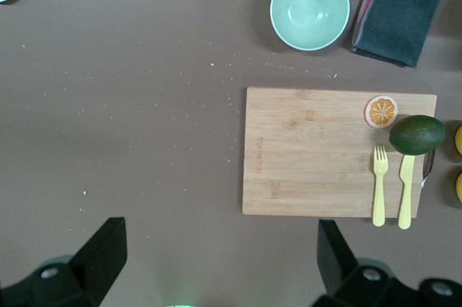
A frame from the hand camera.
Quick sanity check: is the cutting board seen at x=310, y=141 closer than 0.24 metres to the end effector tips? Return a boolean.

False

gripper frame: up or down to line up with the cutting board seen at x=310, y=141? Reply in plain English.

To aim directly at the cutting board seen at x=310, y=141, the end effector must shift, in its own frame, down.

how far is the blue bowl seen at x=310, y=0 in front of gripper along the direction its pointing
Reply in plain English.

Ignoring sideways offset, the blue bowl seen at x=310, y=0 is ahead of the fingertips along the gripper's axis by 0.379 metres.

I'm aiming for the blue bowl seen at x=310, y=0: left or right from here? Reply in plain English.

Horizontally, the blue bowl seen at x=310, y=0 is offset from the gripper to the right.

